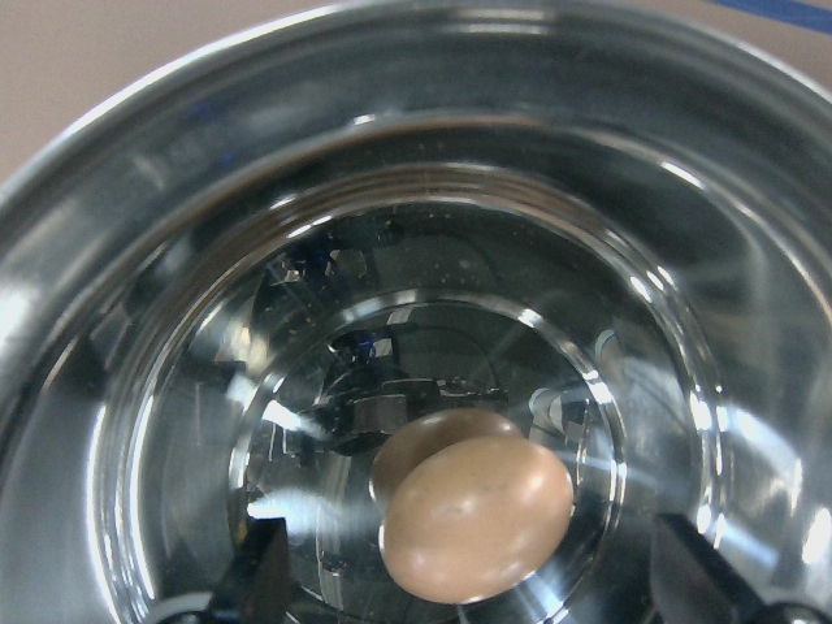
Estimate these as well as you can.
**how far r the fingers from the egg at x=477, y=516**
~0.5 centimeters

